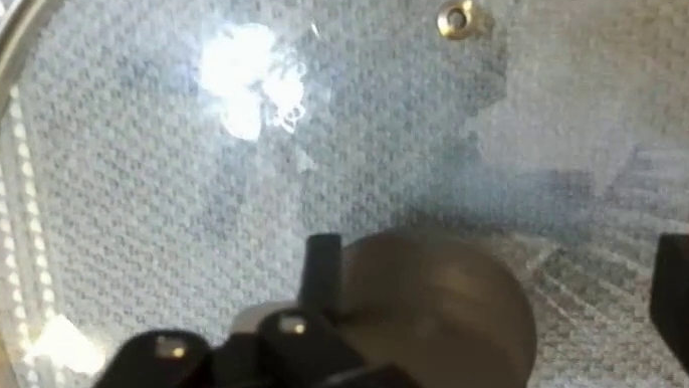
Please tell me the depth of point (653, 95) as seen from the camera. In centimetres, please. 20.3 centimetres
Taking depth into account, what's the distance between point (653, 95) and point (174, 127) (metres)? 0.135 metres
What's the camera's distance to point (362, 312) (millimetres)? 172 millimetres
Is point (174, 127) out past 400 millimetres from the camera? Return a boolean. false
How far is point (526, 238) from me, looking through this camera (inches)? 8.6 inches
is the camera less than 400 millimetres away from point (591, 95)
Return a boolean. true
